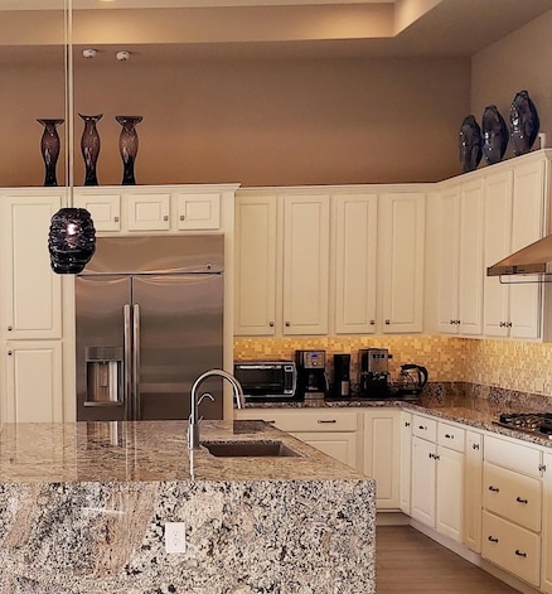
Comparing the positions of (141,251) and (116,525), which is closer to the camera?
(116,525)

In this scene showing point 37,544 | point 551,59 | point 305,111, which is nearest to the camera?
point 37,544

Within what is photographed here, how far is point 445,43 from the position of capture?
24.5 feet

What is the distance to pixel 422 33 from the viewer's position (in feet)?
23.4

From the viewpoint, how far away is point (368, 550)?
4.04m

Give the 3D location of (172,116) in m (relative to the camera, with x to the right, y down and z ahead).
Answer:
(-0.77, -1.34, 7.97)

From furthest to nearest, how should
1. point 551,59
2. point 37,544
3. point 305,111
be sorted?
point 305,111
point 551,59
point 37,544

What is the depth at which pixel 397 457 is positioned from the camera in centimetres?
741

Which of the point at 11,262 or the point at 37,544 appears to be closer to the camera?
the point at 37,544

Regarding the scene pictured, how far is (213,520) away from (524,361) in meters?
3.38

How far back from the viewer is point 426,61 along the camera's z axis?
26.2ft

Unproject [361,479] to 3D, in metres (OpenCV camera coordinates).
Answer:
(0.32, 0.70, 4.04)

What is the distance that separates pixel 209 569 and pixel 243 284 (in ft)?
12.1

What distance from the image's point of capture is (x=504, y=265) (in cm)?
570

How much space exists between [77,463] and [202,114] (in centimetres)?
412

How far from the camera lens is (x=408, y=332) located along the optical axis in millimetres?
7631

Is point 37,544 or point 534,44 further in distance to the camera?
point 534,44

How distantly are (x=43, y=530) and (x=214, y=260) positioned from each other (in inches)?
137

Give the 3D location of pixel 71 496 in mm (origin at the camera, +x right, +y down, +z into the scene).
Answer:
(-762, 741, 3992)

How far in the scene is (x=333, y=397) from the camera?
773cm

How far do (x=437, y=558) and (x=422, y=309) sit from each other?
6.09ft

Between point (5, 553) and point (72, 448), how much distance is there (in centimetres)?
89

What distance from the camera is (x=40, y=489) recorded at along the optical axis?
3.99m
